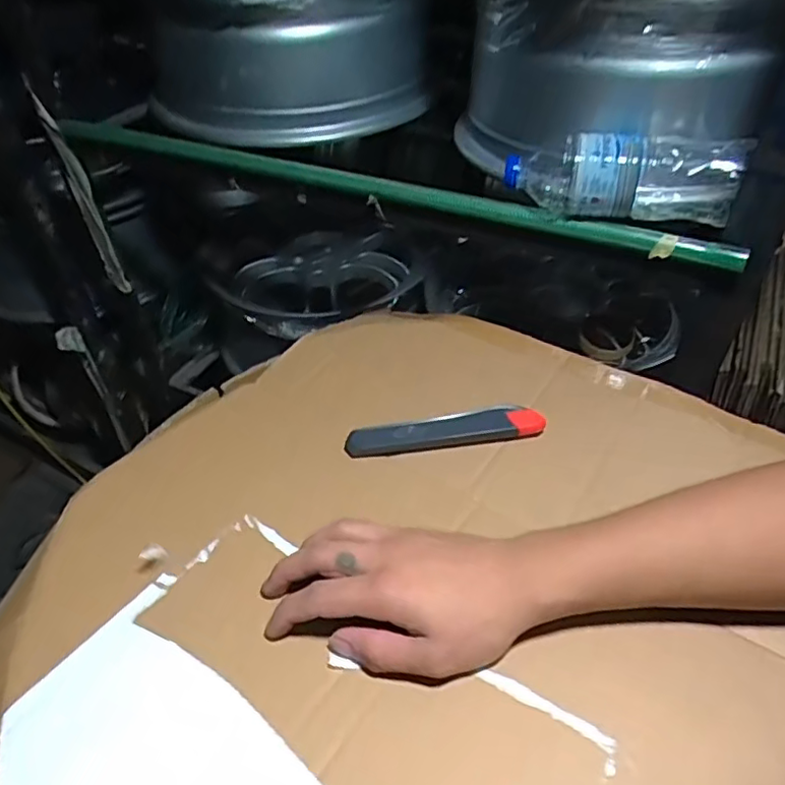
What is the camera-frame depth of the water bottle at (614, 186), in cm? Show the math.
Edge pixels: (503, 171), (741, 183)
Actual span across the view ≈ 22.7 cm
Span in pixels = sqrt((741 - 503)^2 + (183 - 171)^2) = 238 px
Focal length ≈ 610 px
Depth = focal length * actual span / span in pixels = 610 * 22.7 / 238 = 58.2 cm
